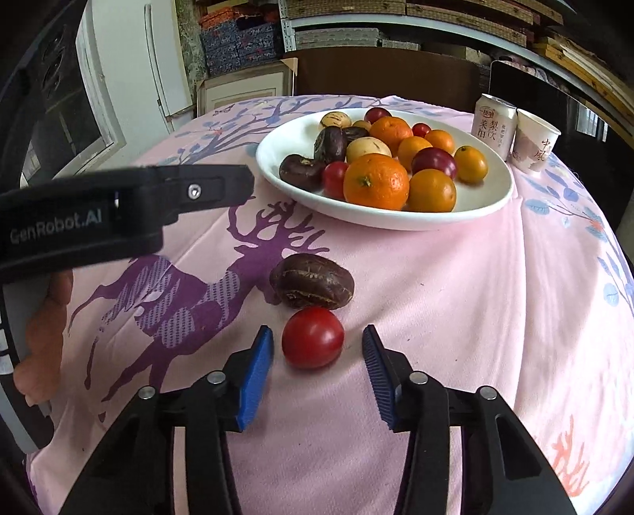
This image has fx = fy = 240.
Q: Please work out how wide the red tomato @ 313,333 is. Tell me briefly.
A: Maybe 2.8 cm.
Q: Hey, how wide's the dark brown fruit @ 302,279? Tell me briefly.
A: About 2.4 cm, judging by the image.
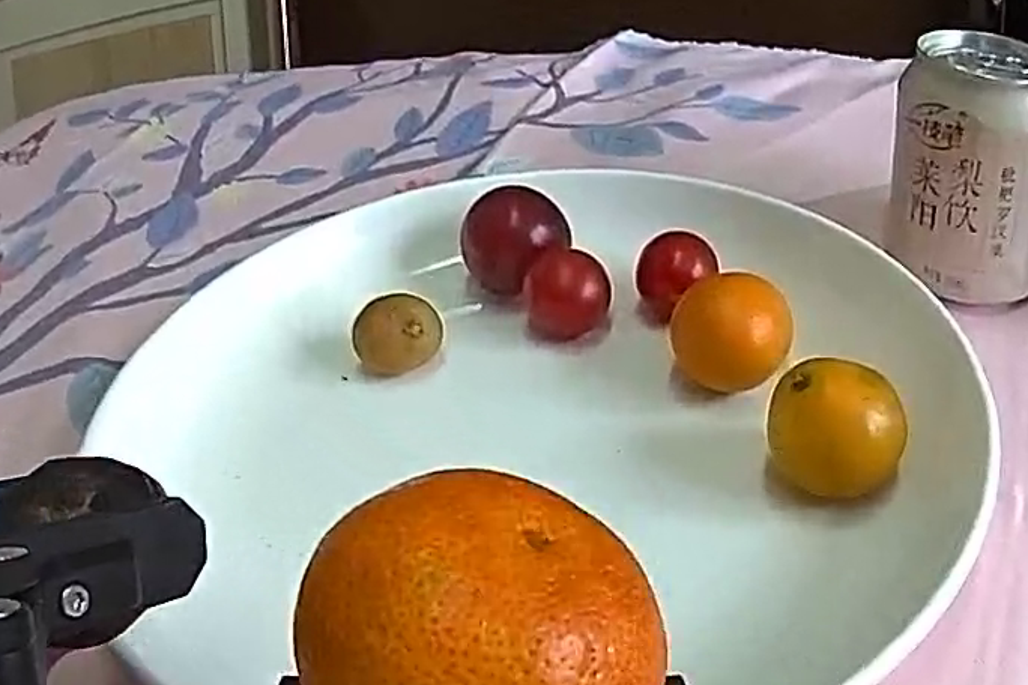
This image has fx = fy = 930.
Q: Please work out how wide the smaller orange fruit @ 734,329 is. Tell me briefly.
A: Maybe 3.6 cm.
